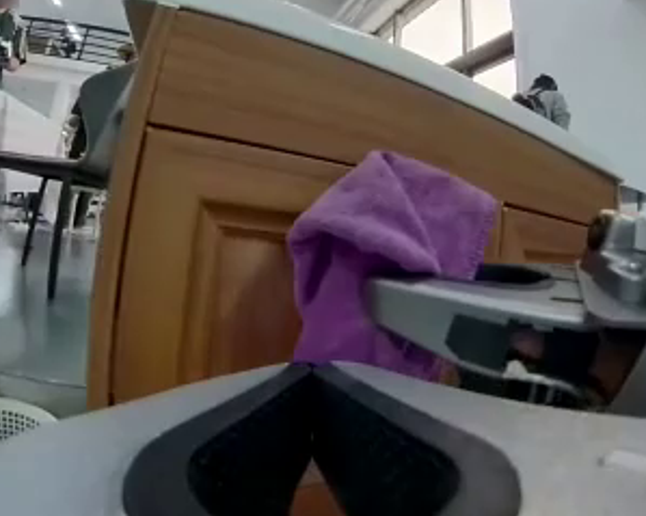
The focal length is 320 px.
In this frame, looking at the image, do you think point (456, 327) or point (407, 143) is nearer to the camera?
point (456, 327)

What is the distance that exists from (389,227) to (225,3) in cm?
16.4

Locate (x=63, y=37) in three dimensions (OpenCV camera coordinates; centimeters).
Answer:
(-451.6, -364.6, 388.3)

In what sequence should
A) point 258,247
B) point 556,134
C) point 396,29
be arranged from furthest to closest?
point 396,29 > point 556,134 > point 258,247

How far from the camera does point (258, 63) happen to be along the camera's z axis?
0.17 m

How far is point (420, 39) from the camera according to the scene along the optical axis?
4.16 meters

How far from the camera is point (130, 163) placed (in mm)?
149

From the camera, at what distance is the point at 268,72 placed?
171mm

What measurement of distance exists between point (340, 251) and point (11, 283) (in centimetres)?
123.4

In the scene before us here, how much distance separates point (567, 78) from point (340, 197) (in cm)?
307.5

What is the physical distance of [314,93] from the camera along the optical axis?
0.602 ft

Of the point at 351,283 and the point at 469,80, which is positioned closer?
the point at 351,283

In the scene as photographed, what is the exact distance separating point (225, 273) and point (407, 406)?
0.13 m

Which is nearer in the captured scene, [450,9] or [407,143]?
[407,143]

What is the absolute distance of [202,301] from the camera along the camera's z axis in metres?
0.18

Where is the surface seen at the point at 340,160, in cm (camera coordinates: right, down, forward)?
(1.1, -6.0, 19.6)

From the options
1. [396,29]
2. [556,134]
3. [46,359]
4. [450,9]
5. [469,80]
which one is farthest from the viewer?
[396,29]

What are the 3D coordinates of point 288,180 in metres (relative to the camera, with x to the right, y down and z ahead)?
(-0.020, -0.045, 0.185)

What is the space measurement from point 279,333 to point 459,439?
0.481 feet

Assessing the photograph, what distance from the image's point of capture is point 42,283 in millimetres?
917

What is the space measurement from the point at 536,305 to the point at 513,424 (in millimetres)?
61

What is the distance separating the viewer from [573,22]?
1903mm

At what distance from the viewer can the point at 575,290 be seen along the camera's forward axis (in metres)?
0.13
